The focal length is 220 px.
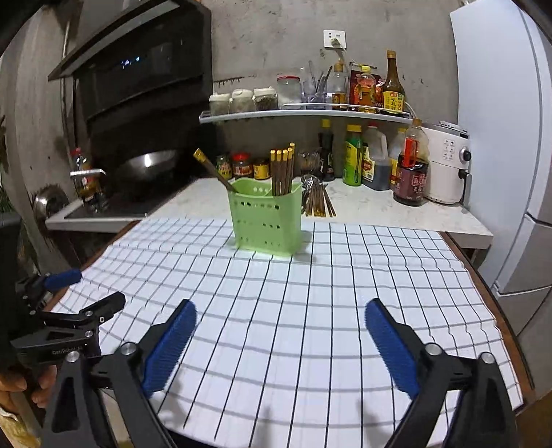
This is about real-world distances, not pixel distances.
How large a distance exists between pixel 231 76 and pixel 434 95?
86.7 centimetres

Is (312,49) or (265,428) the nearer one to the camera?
(265,428)

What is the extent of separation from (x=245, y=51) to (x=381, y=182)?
775 mm

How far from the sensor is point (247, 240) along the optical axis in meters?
0.471

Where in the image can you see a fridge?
(510, 138)

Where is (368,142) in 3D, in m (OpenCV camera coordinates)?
(0.349, -0.319, 0.767)

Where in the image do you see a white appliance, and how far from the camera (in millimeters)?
[446, 163], 597 millimeters

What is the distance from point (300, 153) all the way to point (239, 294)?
0.648 meters

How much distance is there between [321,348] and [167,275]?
1.053ft

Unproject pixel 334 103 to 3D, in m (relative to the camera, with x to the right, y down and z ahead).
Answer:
(0.202, -0.431, 0.696)

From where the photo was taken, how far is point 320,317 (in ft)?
1.014

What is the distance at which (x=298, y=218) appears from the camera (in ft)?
1.481

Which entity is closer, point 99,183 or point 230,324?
point 230,324

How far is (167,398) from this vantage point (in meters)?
0.190

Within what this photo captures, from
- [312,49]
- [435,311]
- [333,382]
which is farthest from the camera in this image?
[312,49]

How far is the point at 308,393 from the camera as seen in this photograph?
204 millimetres

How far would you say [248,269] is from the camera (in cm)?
41.9

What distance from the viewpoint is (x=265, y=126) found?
0.877 metres

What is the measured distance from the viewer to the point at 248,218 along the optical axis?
17.42 inches
